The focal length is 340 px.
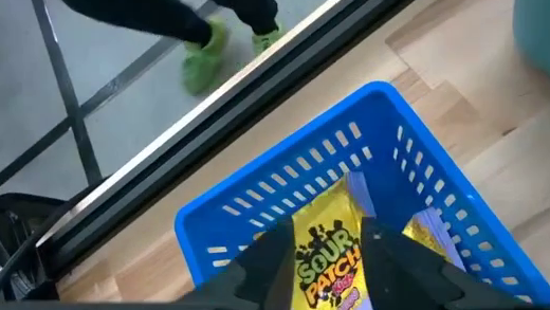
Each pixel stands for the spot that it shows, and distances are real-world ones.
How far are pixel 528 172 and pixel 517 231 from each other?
2.9 cm

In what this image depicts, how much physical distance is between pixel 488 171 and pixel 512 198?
0.65 inches

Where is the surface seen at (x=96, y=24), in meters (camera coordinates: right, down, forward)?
(-0.822, -0.601, 1.663)

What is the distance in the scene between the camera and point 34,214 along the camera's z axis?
0.827 ft

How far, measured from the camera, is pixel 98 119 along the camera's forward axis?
1.473 meters

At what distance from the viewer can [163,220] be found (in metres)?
0.228

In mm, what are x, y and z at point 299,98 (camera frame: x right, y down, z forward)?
(16, -35, 216)

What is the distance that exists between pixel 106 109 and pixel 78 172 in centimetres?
28.1

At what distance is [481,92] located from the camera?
176 millimetres

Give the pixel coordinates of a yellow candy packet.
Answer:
(328, 279)

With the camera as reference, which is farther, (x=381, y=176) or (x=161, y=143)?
(x=161, y=143)

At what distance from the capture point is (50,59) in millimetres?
1719

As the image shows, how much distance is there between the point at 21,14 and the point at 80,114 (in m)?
0.867

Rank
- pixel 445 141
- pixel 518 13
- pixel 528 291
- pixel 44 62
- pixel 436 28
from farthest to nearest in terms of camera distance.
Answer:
pixel 44 62, pixel 436 28, pixel 445 141, pixel 518 13, pixel 528 291

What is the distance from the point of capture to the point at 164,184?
22.7cm

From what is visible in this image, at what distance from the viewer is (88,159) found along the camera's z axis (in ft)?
4.682

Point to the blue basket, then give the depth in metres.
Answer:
[379, 158], 0.164 metres

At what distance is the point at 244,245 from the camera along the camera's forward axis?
0.600ft

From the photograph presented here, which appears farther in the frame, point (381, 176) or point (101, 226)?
point (101, 226)
